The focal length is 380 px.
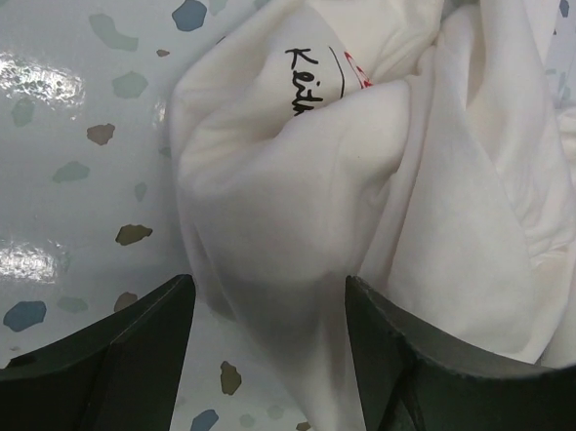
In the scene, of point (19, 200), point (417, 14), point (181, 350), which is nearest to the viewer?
point (181, 350)

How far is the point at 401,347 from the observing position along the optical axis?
8.0cm

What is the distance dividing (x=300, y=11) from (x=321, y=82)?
0.038 metres

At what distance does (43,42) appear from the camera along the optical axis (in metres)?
0.145

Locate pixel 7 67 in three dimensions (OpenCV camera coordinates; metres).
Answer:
(-0.105, -0.055, 0.142)

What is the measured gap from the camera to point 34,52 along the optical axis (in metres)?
0.145

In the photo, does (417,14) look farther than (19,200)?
Yes

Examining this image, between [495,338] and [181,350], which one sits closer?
[181,350]

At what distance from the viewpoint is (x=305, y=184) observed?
0.138 metres

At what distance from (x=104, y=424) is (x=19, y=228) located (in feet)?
0.361

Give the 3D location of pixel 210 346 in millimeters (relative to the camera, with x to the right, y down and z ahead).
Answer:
(-39, 65, 188)

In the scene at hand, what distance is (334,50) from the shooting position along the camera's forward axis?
155 millimetres

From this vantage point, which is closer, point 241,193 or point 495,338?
point 241,193

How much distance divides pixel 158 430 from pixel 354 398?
8.6 centimetres

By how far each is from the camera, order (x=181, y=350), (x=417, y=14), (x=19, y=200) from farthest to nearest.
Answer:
(x=417, y=14), (x=19, y=200), (x=181, y=350)

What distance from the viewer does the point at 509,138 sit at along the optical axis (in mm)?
158

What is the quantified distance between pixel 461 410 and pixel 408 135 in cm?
11.9

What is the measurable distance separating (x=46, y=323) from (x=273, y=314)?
9.7 cm

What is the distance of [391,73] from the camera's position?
0.627 feet

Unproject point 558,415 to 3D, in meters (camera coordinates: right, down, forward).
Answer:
(0.028, 0.021, 0.039)

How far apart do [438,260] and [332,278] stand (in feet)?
0.135

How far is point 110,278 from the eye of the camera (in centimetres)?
16.6

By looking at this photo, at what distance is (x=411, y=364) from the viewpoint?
2.89 inches
